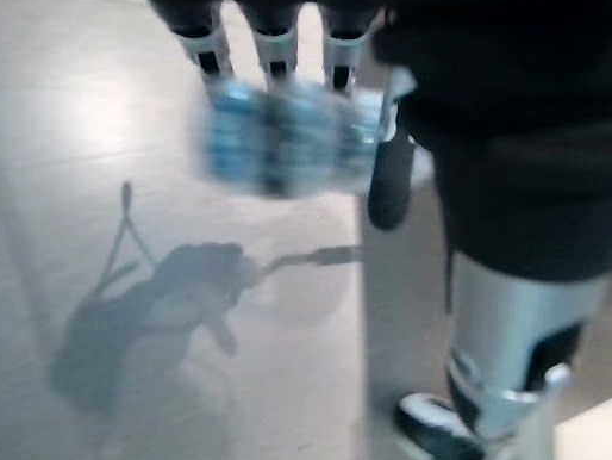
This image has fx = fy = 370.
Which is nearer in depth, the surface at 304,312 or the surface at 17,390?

The closer one is the surface at 17,390.

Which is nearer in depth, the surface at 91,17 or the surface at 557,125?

The closer one is the surface at 557,125.

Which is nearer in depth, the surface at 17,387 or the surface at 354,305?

The closer one is the surface at 17,387.

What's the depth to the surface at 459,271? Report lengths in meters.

Somewhere near 0.105 m.

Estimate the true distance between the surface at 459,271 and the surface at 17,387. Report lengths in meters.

Best guess: 0.434 m.

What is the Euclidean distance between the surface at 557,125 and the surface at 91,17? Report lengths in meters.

Just about 0.496 m.

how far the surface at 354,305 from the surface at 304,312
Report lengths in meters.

My estimate is 0.077 m.

